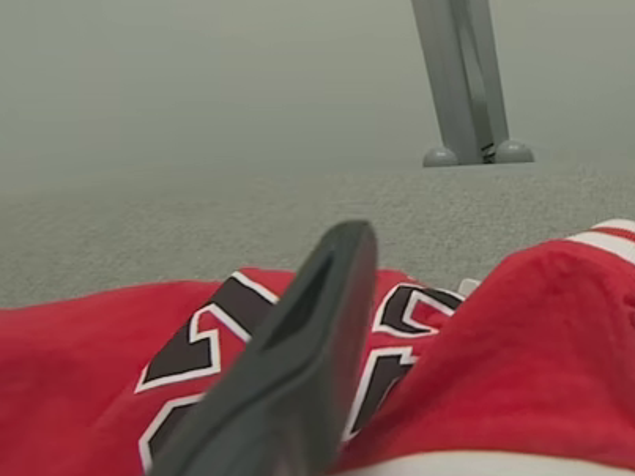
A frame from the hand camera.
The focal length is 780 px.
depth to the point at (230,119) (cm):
89.9
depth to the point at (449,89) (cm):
77.8
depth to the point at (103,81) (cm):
93.5
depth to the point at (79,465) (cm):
28.7
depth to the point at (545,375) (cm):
20.0
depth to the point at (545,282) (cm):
20.0
